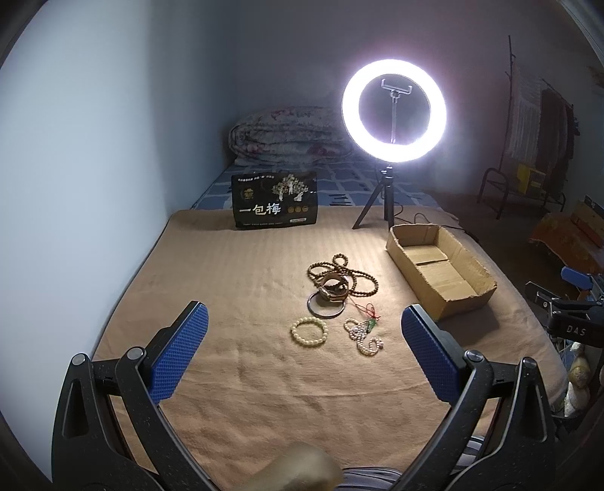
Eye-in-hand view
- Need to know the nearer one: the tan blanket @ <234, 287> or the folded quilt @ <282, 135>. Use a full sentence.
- For the tan blanket @ <234, 287> versus the folded quilt @ <282, 135>, closer to the camera is the tan blanket.
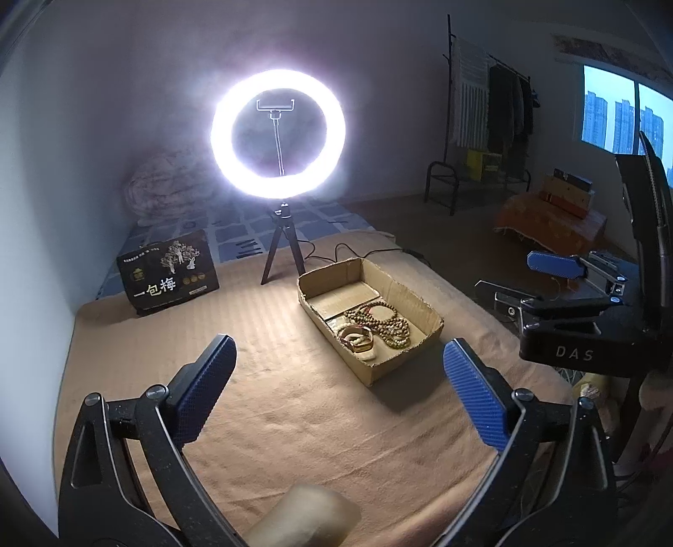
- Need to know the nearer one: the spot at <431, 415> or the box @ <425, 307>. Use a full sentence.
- For the spot at <431, 415> versus the box @ <425, 307>, closer to the camera is the spot at <431, 415>.
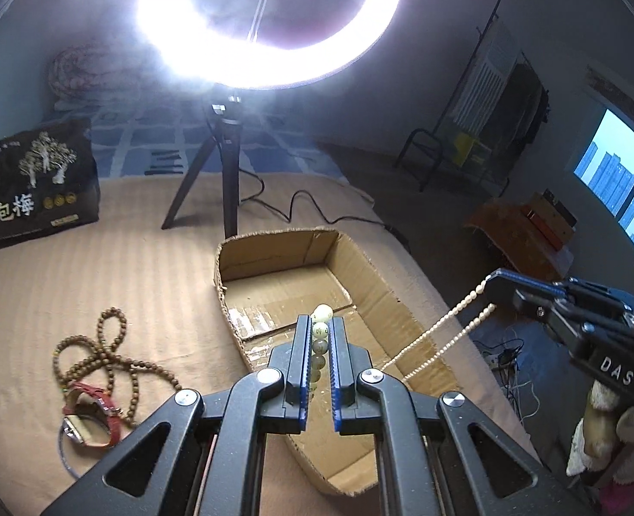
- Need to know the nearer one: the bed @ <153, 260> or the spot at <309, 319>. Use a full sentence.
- For the bed @ <153, 260> versus the spot at <309, 319>, closer to the camera is the spot at <309, 319>.
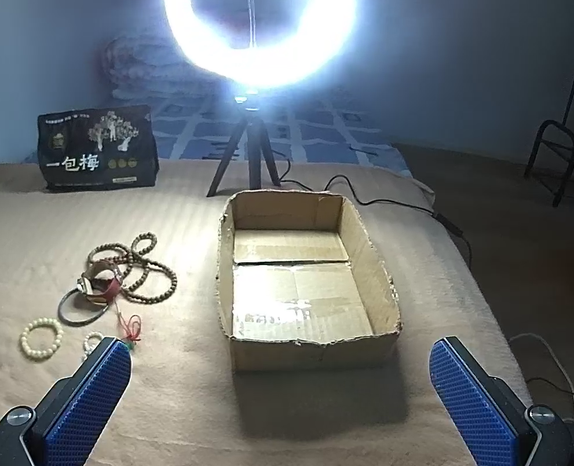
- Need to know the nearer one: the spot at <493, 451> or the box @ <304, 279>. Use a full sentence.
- For the spot at <493, 451> versus the box @ <304, 279>, closer to the camera is the spot at <493, 451>.
